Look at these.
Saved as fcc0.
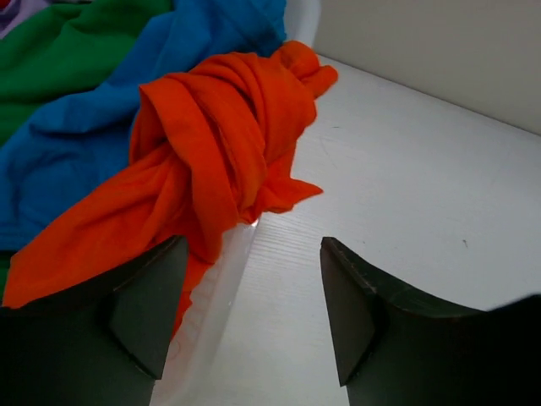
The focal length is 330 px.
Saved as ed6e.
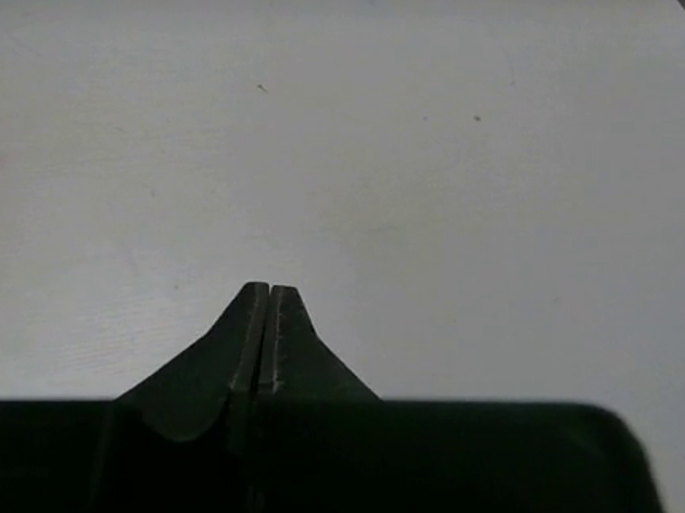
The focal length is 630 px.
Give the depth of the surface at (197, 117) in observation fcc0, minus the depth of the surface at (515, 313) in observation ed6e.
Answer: -32.2 cm
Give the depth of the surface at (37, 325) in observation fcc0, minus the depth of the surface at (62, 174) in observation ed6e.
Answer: -36.8 cm
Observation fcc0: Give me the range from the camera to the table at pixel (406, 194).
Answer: 36.7 cm
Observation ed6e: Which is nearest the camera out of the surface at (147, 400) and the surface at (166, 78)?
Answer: the surface at (147, 400)
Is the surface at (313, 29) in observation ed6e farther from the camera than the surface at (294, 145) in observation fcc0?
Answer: yes
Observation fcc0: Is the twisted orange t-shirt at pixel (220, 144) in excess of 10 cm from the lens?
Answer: yes
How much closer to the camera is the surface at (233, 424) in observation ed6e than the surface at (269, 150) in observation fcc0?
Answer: 12.2 cm
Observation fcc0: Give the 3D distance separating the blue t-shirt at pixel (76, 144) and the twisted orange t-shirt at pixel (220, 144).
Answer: 10.3 cm
